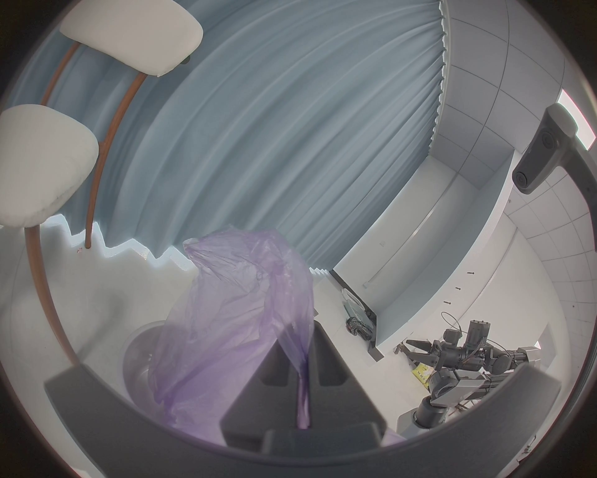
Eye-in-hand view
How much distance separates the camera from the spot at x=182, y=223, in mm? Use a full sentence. From the viewpoint of this photo, the spot at x=182, y=223 is 641 millimeters away.
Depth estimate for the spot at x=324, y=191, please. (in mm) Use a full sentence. Measured from the camera, the spot at x=324, y=191 is 1091 millimeters away.
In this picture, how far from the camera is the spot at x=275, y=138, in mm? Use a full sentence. Along the camera's viewing axis, the spot at x=275, y=138 is 579 millimeters out.
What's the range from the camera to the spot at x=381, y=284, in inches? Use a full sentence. The range from the camera to the spot at x=381, y=284 is 89.9 inches.
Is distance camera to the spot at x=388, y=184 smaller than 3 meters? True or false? true
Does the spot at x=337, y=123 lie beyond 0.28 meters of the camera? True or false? true
